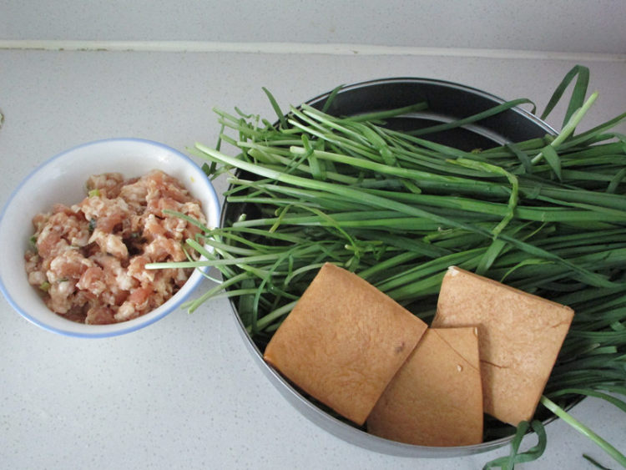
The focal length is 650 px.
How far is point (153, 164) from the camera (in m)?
0.539
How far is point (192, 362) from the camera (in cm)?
51.1
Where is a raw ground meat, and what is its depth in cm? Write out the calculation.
Pixel: (113, 249)
Edge pixels: (42, 294), (192, 197)
Size in the image = sqrt((192 - 42)^2 + (294 - 197)^2) = 179 px
Physical size: about 13.4 cm
Depth = focal length * physical size / size in the image = 650 * 13.4 / 179 = 48.7 cm
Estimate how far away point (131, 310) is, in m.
0.473
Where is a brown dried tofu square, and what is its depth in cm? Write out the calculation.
Pixel: (344, 341)
Edge pixels: (292, 381), (394, 301)
Size in the image = sqrt((394 - 292)^2 + (381 - 301)^2) = 130 px
Physical size: about 8.4 cm
Depth = focal length * physical size / size in the image = 650 * 8.4 / 130 = 42.0 cm
